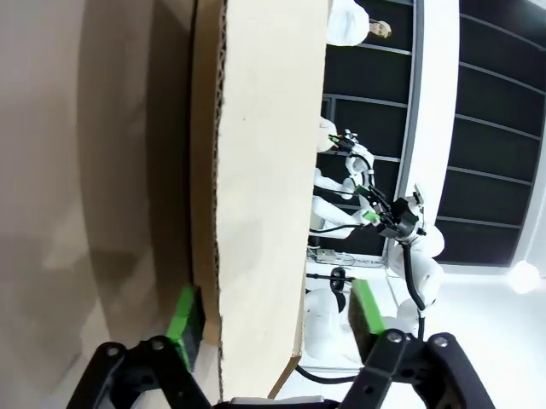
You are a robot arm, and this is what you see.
Work out how far pixel [403, 122] is from the camera's viewpoint.
Options: 89 inches | 176 inches
176 inches

Report the depth value at pixel [246, 393].
Options: 12 inches | 6 inches
6 inches

If I drew a straight line from pixel [343, 12] to pixel [98, 219], how long would it be?
Options: 124 inches | 245 inches
124 inches

How far are pixel [67, 354] and pixel [303, 41] from each other?
Options: 15 inches | 8 inches
8 inches

Please give distance of pixel [118, 119] from pixel [403, 122].
Options: 197 inches | 406 inches | 96 inches | 47 inches
197 inches

Of pixel [98, 219] and pixel [303, 41], which has the smaller depth?
Options: pixel [303, 41] | pixel [98, 219]
pixel [98, 219]

Say the depth of pixel [67, 354].
Options: 6 inches | 4 inches
4 inches

Say the depth of pixel [343, 12].
Options: 99 inches | 152 inches | 65 inches
99 inches

